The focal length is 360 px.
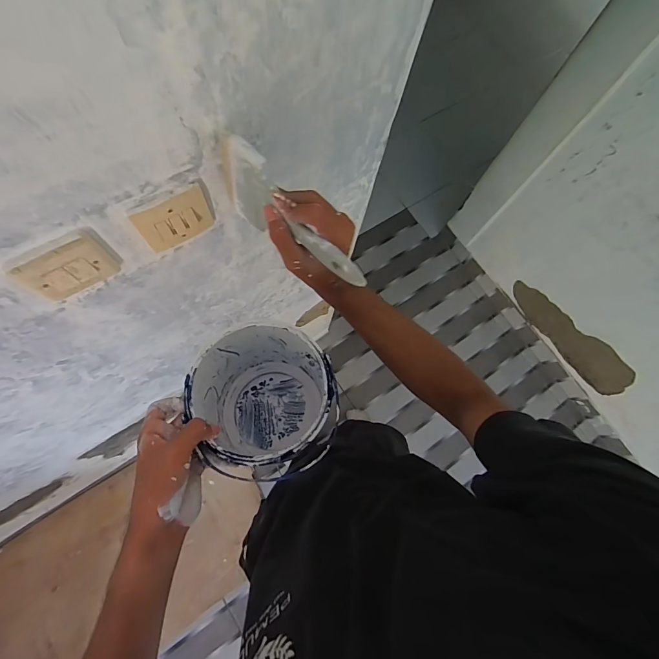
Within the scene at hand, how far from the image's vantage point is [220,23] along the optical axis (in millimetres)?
264

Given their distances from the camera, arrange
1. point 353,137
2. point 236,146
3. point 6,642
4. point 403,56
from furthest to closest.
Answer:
point 6,642 → point 353,137 → point 403,56 → point 236,146

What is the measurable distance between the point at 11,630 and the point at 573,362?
2600 mm

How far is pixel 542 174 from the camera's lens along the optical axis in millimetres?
1291

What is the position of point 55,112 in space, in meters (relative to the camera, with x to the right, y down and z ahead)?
(-0.193, -0.153, 0.255)

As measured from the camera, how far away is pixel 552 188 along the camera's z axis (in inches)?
51.07

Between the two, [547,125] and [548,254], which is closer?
[547,125]

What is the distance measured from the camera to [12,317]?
0.404 m

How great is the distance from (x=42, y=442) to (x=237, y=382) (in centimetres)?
54.1

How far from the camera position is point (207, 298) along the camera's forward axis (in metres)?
0.636

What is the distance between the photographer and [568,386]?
1.771m

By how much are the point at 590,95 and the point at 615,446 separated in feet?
5.112

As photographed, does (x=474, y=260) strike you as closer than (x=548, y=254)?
No

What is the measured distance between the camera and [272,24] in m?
0.286

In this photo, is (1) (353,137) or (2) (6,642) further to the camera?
(2) (6,642)

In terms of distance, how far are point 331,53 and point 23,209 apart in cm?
30.8

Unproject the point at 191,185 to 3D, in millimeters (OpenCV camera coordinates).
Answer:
(-146, -152, 381)

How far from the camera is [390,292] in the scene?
188.4 centimetres

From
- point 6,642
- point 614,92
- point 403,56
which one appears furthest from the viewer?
point 6,642

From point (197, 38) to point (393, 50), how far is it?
226 mm

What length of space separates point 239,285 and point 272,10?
0.439 m

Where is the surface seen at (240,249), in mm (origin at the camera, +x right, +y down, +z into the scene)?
(-138, -125, 558)

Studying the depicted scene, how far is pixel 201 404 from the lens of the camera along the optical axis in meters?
0.435
